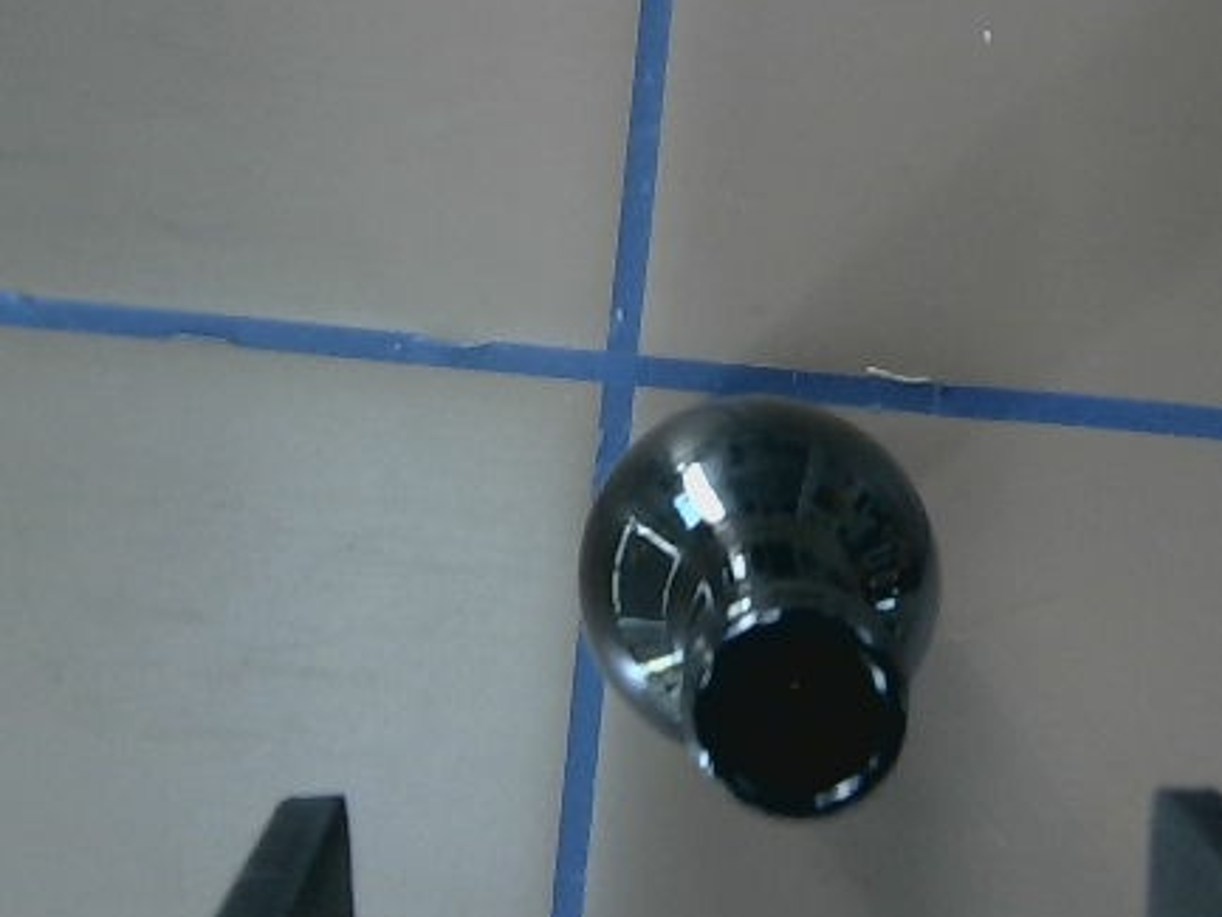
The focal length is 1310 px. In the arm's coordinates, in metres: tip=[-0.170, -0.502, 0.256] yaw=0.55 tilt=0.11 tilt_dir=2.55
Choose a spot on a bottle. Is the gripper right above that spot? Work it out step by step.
Bottle: at (766, 633)
Where the gripper would land: (727, 652)
Gap right in the image ≈ 0.008 m
Gap up in the image ≈ 0.003 m
Image right, in the arm's axes = (cos(yaw), sin(yaw)) = (cos(0.55), sin(0.55)) = (0.853, 0.523)
Image up, in the arm's axes = (-sin(yaw), cos(yaw)) = (-0.523, 0.853)
Move = gap right × image right + gap up × image up = 0.008 × (0.853, 0.523) + 0.003 × (-0.523, 0.853) = (0.005, 0.007) m
Goal = tip + move = (-0.170, -0.502) + (0.005, 0.007) = (-0.165, -0.495) m
Distance to move = √(0.005² + 0.007²) = 0.009 m
Lined up (within 0.02 m)? 0.009 < 0.02, so yes
